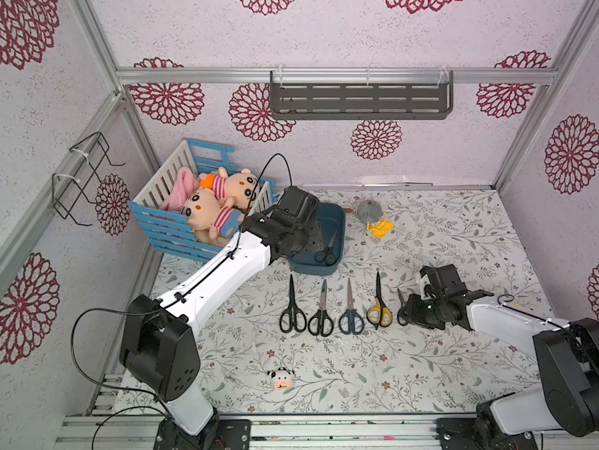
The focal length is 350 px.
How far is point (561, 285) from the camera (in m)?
0.97
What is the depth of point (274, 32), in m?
0.89
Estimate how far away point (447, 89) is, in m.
0.95
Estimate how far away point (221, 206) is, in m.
1.01
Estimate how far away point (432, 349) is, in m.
0.89
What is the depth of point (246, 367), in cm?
85.3
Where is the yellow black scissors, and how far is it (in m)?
(378, 314), 0.936 m
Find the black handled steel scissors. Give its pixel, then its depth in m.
(321, 322), 0.925 m
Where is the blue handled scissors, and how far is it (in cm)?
(351, 320), 92.7 cm
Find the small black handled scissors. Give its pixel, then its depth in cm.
(330, 259), 104.8 cm
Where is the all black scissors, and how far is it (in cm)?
(292, 317), 93.0 cm
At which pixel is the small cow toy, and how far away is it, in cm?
(282, 378), 81.5 cm
